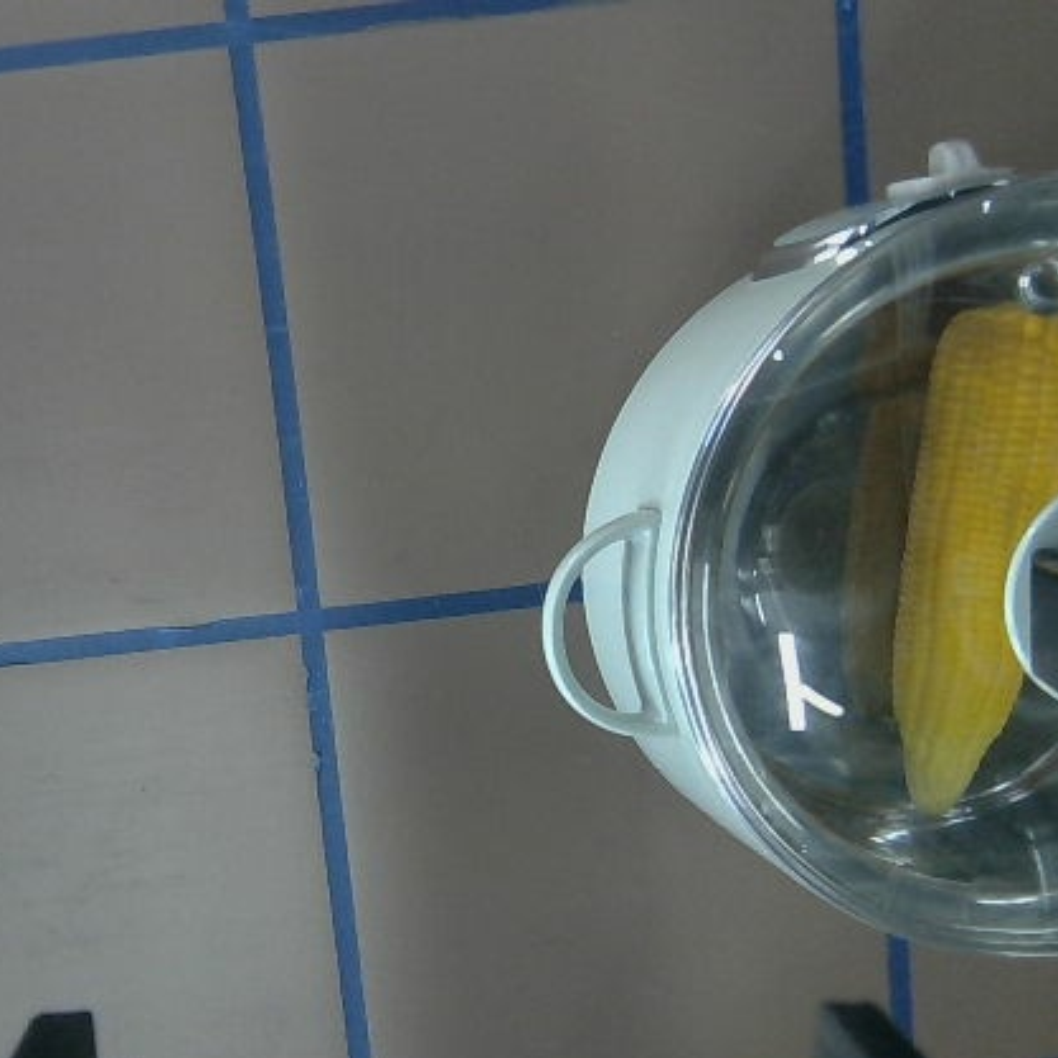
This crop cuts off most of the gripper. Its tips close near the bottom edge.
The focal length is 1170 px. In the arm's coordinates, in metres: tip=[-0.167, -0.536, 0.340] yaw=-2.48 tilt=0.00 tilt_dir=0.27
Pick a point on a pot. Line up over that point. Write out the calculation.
Pot: at (808, 615)
Going straight down, the gripper lands at: (387, 665)
Error right in the image ≈ 0.161 m
Error up in the image ≈ 0.024 m
Image right, in the arm's axes = (cos(yaw), sin(yaw)) = (cos(-2.48), sin(-2.48)) = (-0.789, -0.614)
Image up, in the arm's axes = (-sin(yaw), cos(yaw)) = (0.614, -0.789)
Move = error right * image right + error up * image up = 0.161 * (-0.789, -0.614) + 0.024 * (0.614, -0.789) = (-0.112, -0.118) m
Target = tip + move = (-0.167, -0.536) + (-0.112, -0.118) = (-0.279, -0.654) m
Length of the move = sqrt((-0.112)^2 + (-0.118)^2) = 0.163 m
Lined up before the move (within 0.02 m)? 0.163 >= 0.02, so no
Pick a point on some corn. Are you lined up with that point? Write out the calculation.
Corn: at (1011, 381)
Going straight down, the gripper lands at: (387, 665)
Error right in the image ≈ 0.208 m
Error up in the image ≈ 0.107 m
Image right, in the arm's axes = (cos(yaw), sin(yaw)) = (cos(-2.48), sin(-2.48)) = (-0.789, -0.614)
Image up, in the arm's axes = (-sin(yaw), cos(yaw)) = (0.614, -0.789)
Move = error right * image right + error up * image up = 0.208 * (-0.789, -0.614) + 0.107 * (0.614, -0.789) = (-0.098, -0.212) m
Target = tip + move = (-0.167, -0.536) + (-0.098, -0.212) = (-0.265, -0.748) m
Length of the move = sqrt((-0.098)^2 + (-0.212)^2) = 0.234 m
Lined up (within 0.02 m)? 0.234 >= 0.02, so no
